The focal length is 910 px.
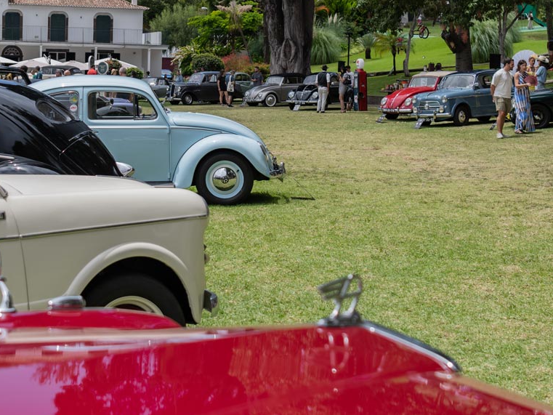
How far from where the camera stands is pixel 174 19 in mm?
76499

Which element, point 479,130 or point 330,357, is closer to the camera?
point 330,357

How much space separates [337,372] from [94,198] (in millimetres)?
2944

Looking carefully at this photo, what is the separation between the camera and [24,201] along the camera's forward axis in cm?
434

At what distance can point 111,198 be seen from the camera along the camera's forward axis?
4696 millimetres

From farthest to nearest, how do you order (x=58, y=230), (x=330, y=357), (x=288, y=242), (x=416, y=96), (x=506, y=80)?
1. (x=416, y=96)
2. (x=506, y=80)
3. (x=288, y=242)
4. (x=58, y=230)
5. (x=330, y=357)

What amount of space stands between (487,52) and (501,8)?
723 inches

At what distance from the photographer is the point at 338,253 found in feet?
28.7

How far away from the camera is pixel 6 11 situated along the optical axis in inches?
2669

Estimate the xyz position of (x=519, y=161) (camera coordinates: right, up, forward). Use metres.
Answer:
(4.16, 0.80, 16.28)

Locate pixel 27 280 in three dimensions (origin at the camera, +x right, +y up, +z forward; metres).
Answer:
(-1.20, -0.35, 4.29)

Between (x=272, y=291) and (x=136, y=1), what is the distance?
230 ft

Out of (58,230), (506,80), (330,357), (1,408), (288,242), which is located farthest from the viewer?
(506,80)

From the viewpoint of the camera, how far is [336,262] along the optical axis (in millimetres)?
8367

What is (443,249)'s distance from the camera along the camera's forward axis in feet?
29.5

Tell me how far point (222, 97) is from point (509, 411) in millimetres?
36611

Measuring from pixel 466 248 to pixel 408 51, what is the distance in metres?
42.7

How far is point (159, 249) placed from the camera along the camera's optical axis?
4856 mm

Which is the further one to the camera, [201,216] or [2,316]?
[201,216]

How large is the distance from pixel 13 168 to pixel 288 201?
508 centimetres

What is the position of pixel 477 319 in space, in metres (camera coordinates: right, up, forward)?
(1.39, -0.78, 6.63)

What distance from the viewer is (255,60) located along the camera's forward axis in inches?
2295

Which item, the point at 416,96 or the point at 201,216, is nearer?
the point at 201,216
